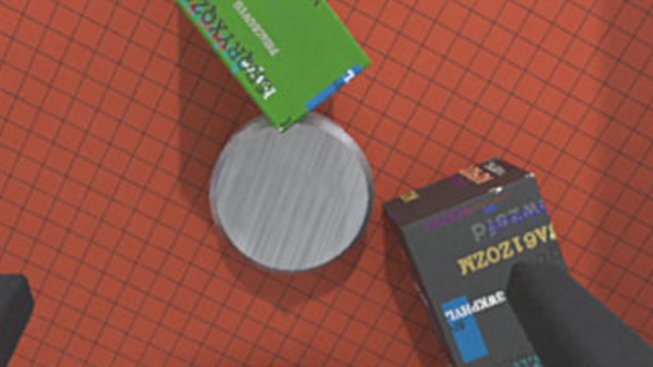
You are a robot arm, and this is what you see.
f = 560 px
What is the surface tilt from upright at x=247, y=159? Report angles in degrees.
90
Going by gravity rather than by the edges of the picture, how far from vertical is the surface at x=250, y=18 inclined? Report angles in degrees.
90
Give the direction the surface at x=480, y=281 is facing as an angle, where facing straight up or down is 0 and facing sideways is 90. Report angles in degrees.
0
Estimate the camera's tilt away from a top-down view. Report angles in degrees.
14
